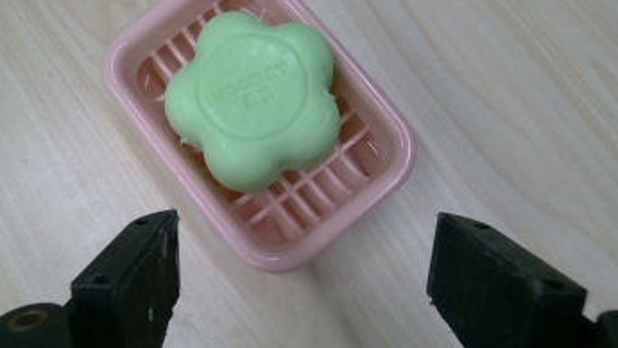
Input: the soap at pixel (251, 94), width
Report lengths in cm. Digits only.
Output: 5.9
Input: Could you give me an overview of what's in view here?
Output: A pale green, flower-shaped bar of soap rests in a pink dish with a slatted grid bottom. The dish sits on a light wood-grain surface. Two black gripper fingers reach in from the bottom of the view.
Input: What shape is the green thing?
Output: A flower with five rounded petals
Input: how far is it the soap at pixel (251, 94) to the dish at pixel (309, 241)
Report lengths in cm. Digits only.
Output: 5.8
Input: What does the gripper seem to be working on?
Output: Picking up or placing the soap
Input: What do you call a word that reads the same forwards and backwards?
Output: A palindrome
